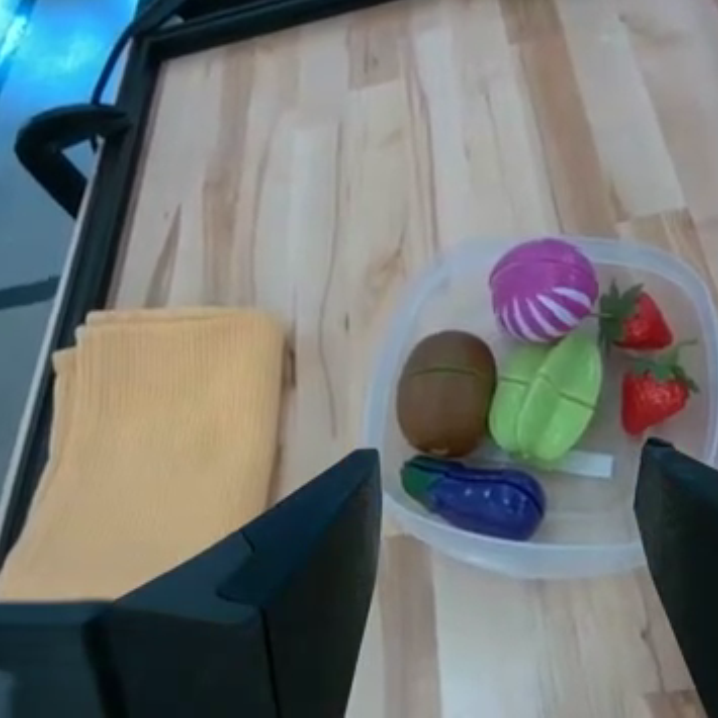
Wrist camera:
With the dark purple aubergine and the container @ 595,482 compared, the object at the smaller distance from the fingertips is the dark purple aubergine.
In this photo, the way the container @ 595,482 must go, left or right, to reach the brown fruit @ 447,373 is left.
In image terms, the vertical direction the dark purple aubergine must move to reach the brown fruit @ 447,373 is up.
